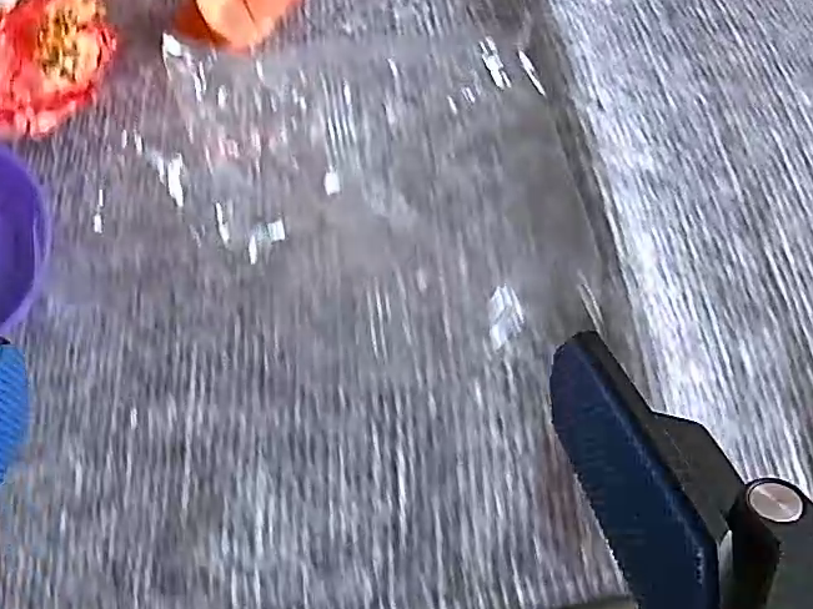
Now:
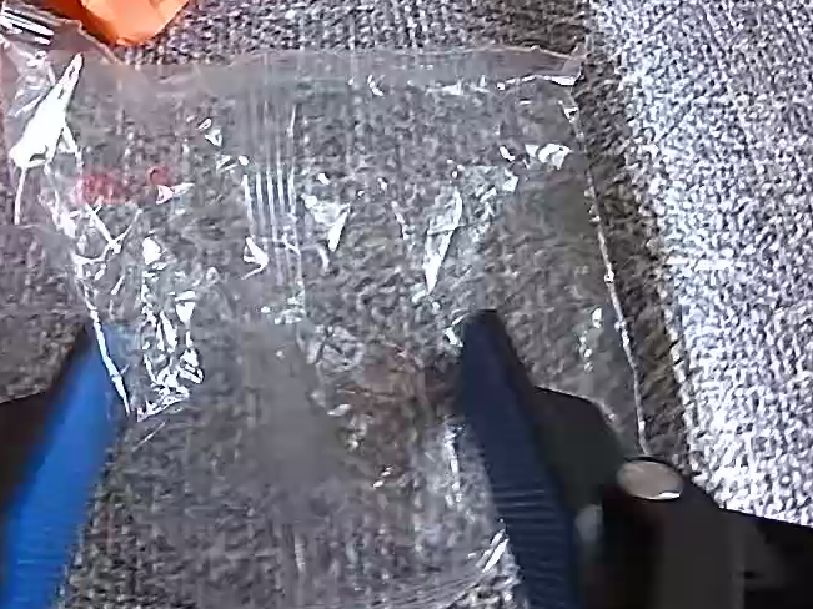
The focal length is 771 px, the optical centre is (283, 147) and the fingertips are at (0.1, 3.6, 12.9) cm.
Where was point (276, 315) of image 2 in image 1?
[349, 207]
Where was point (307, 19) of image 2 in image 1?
[359, 29]
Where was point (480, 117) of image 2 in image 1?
[476, 79]
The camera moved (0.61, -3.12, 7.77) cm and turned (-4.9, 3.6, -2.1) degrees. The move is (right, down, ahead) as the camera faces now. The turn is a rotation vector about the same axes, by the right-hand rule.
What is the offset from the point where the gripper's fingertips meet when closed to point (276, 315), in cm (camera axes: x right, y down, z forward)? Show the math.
Same point in image 1: (349, 207)
Lens distortion: small
Corrected for the turn = (349, 207) rotated by (4.9, -3.6, 2.1) degrees = (299, 142)
Parallax in y = 142 - 315 = -173 px
Pixels from centre = 142 - 147 = -5 px
Depth = (focal length * move down - pixels from centre * move ahead) / parallax = (771 * (-3.12) - (-5) * 7.77) / (-173) = (-2405.52 - (-38.85)) / (-173) = -2366.67 / (-173) = 13.7 cm
Right of the camera = (x - centre x) * depth / focal length = (276 - 283) * 13.7 / 771 = -0.1 cm
Down from the camera = (y - centre y) * depth / focal length = (315 - 147) * 13.7 / 771 = 3.0 cm
From the fingertips = (right, down, depth) - fingertips = (-0.1, 3.0, 13.7) - (0.1, 3.6, 12.9) = (-0.2, -0.6, 0.8) cm
Between the fingers? maybe
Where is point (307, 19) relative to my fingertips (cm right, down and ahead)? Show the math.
Same point in image 1: (359, 29)
Lens distortion: small
Corrected for the turn = (359, 29) rotated by (4.9, -3.6, 2.1) degrees = (317, -37)
Parallax in y = -37 - 19 = -56 px
Pixels from centre = -37 - 147 = -184 px
Depth = (focal length * move down - pixels from centre * move ahead) / parallax = (771 * (-3.12) - (-184) * 7.77) / (-56) = (-2405.52 - (-1429.68)) / (-56) = -975.84 / (-56) = 17.4 cm
Right of the camera = (x - centre x) * depth / focal length = (307 - 283) * 17.4 / 771 = 0.5 cm
Down from the camera = (y - centre y) * depth / focal length = (19 - 147) * 17.4 / 771 = -2.9 cm
From the fingertips = (right, down, depth) - fingertips = (0.5, -2.9, 17.4) - (0.1, 3.6, 12.9) = (0.4, -6.5, 4.5) cm
Between the fingers? no
